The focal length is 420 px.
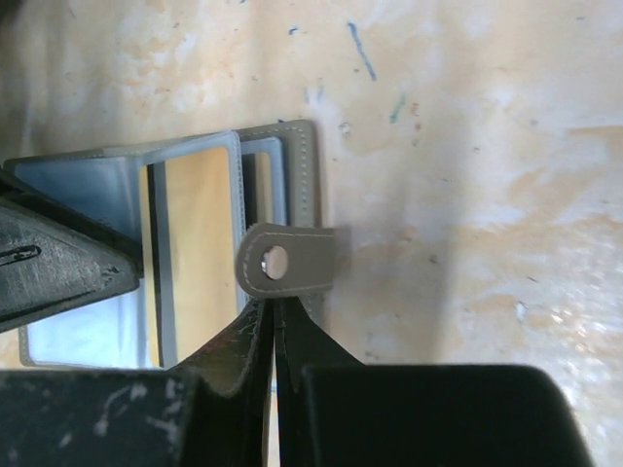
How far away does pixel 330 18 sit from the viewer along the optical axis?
0.157 meters

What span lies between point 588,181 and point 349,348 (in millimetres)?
94

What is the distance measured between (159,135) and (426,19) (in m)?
0.118

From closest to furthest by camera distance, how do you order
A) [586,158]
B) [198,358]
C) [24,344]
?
1. [198,358]
2. [586,158]
3. [24,344]

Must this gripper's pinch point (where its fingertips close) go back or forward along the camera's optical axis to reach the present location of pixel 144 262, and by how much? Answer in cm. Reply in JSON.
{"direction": "forward", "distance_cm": 2.9}

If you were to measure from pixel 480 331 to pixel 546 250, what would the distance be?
0.033 meters

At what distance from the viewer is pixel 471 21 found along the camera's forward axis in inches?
5.53

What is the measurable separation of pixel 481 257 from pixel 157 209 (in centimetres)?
12.7

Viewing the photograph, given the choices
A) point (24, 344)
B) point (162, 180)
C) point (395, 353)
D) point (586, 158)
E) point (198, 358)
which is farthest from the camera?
point (24, 344)

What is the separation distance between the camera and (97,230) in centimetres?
17.4

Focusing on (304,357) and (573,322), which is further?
(573,322)

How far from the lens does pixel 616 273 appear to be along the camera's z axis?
5.04 inches

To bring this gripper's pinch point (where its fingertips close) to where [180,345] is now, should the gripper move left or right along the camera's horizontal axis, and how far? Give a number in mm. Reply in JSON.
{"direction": "left", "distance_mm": 43}

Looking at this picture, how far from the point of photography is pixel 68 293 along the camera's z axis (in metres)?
0.148

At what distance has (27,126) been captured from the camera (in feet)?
0.704

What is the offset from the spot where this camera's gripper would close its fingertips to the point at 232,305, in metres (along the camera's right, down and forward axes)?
(-0.019, 0.007, 0.015)

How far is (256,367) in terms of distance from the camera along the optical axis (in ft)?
0.262

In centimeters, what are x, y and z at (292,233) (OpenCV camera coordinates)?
(-0.6, 0.0, 12.8)

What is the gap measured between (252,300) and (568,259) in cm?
9.7

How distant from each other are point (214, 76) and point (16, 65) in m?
0.130

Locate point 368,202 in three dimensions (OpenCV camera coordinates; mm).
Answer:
(20, -11, 153)

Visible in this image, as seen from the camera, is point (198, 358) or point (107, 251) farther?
point (107, 251)

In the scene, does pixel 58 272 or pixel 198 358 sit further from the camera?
pixel 58 272

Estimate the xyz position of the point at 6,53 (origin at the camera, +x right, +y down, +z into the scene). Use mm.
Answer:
(-168, -99, 220)

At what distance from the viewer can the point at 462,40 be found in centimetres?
14.1

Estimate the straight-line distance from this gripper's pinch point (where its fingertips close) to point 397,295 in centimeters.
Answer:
4.3

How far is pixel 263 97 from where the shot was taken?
0.547 ft
